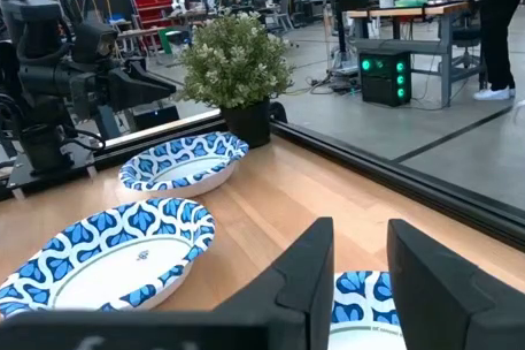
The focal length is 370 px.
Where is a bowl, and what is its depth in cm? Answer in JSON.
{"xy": [170, 166], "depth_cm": 60.3}
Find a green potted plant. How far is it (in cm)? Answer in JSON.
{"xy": [239, 70], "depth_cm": 56.5}
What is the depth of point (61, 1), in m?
0.532
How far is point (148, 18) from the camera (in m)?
4.444
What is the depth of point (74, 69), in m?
0.528
